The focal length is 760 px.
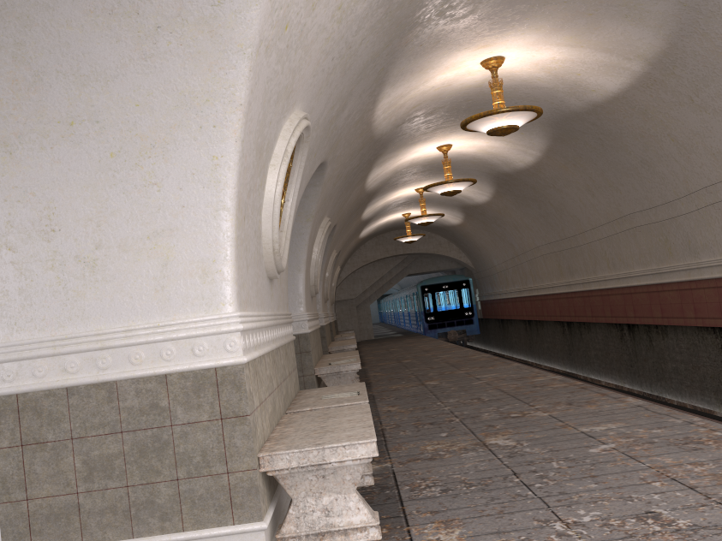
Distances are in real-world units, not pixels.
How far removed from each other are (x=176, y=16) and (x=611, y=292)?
41.9 ft

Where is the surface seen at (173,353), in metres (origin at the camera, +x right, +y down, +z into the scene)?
(-0.94, 0.42, 3.79)

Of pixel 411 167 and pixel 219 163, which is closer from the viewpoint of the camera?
pixel 219 163

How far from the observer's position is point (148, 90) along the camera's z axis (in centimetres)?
358

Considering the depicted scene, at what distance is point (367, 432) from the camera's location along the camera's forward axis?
4.08 meters

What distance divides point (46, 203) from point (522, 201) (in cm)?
1466

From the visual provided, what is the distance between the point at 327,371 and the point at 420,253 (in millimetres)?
19412

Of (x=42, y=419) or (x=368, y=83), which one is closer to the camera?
(x=42, y=419)

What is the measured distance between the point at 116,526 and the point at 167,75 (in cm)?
221

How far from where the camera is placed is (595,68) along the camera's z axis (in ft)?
30.9

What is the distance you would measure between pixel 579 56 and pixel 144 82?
6.93 m

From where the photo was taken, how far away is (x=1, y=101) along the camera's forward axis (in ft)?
11.6

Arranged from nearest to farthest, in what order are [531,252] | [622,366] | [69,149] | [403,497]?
[69,149]
[403,497]
[622,366]
[531,252]

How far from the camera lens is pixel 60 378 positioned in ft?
12.4

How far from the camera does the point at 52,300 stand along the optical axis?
3.81m

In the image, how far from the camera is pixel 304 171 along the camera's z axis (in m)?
7.01

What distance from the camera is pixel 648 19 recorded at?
7.81 meters

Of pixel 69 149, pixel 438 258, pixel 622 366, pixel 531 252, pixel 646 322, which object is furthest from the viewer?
pixel 438 258

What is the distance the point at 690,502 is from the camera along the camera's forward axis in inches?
150

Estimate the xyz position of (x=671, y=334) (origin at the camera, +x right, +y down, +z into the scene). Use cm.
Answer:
(504, 104, 1246)

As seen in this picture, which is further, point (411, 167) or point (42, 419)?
point (411, 167)

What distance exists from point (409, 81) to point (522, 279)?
13653 millimetres

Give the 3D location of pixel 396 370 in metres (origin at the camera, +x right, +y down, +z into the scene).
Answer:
(0.65, 1.84, 14.05)
